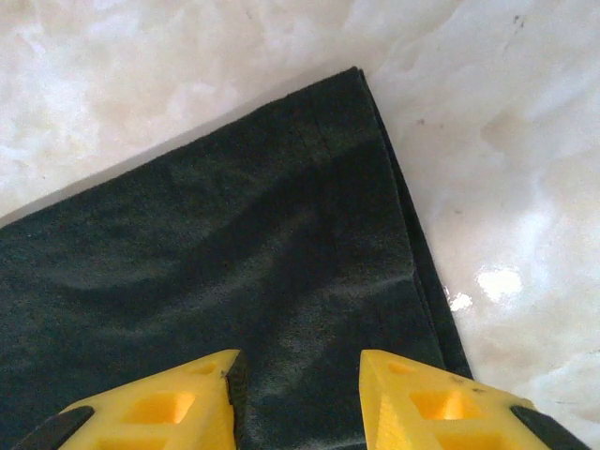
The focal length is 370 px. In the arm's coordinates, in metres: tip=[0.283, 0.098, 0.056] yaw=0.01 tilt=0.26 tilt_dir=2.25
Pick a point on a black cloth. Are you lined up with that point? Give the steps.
Black cloth: at (267, 239)
Spot straight below the gripper: (321, 292)
Gap right in the picture ≈ -0.021 m
Gap up in the picture ≈ 0.020 m
Picture right, in the arm's axes = (cos(yaw), sin(yaw)) = (cos(0.01), sin(0.01)) = (1.000, 0.010)
Picture up, in the arm's axes = (-sin(yaw), cos(yaw)) = (-0.010, 1.000)
Move = gap right * picture right + gap up * picture up = -0.021 * (1.000, 0.010) + 0.020 * (-0.010, 1.000) = (-0.021, 0.020) m
New position = tip + move = (0.283, 0.098) + (-0.021, 0.020) = (0.262, 0.118) m
Length of the move = sqrt((-0.021)^2 + 0.020^2) = 0.029 m
Lined up (within 0.02 m)? 0.029 >= 0.02, so no
